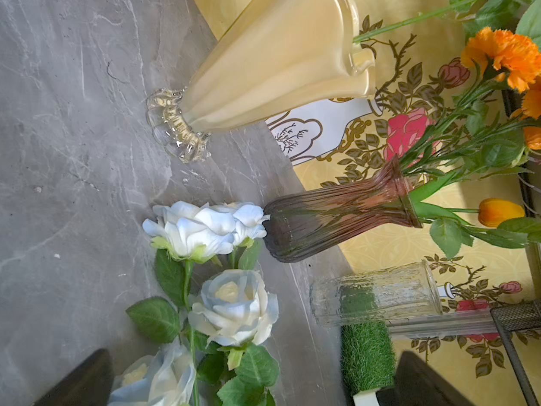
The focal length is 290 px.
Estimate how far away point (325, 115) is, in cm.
60.3
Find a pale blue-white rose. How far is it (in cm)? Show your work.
Location: (234, 315)
Endpoints: (201, 290), (272, 324)
Apparent size = √((272 − 201)² + (324 − 290)²) = 79 px
True size ≈ 7.0 cm
Distance from the camera = focal length × true size ÷ apparent size = 290 × 7.0 ÷ 79 = 25.7 cm
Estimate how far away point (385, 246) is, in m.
0.761
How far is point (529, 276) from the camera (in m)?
0.698
